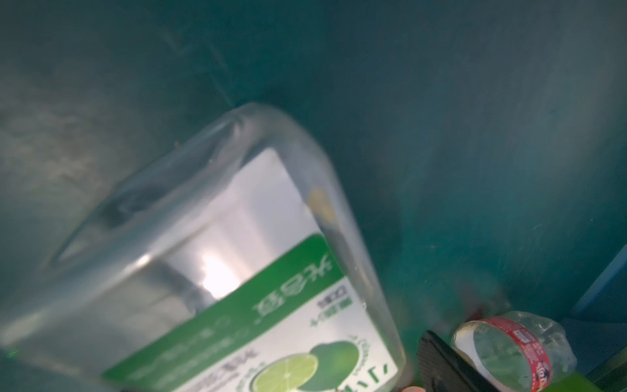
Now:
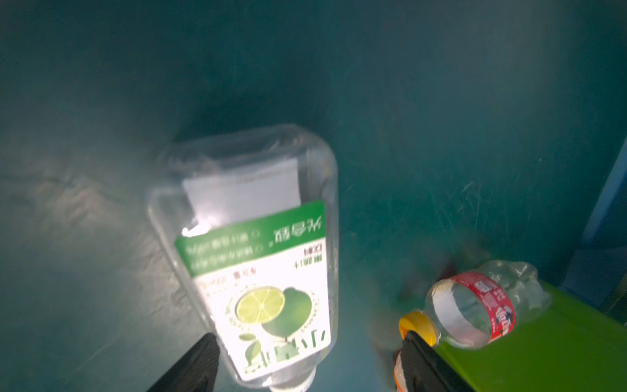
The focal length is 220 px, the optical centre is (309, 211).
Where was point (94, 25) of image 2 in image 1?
out of view
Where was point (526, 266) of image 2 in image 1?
[552, 323]
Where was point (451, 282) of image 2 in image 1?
[486, 325]
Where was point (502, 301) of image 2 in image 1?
[541, 356]
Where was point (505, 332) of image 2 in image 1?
[539, 389]
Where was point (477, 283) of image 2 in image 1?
[516, 332]
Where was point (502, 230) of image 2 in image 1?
[533, 282]
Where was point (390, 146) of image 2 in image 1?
[511, 154]
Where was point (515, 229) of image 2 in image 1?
[542, 283]
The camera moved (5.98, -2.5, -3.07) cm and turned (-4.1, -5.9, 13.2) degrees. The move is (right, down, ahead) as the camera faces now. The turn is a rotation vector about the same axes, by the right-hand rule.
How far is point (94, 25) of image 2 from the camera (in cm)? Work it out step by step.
Match in image 1: out of view, so can't triangulate
Estimated depth ≈ 7.0 cm
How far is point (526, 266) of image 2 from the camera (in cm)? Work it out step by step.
Match in image 1: (552, 323)
Lens distortion: small, but non-square pixels can throw off triangulation
Estimated depth ≈ 23.8 cm
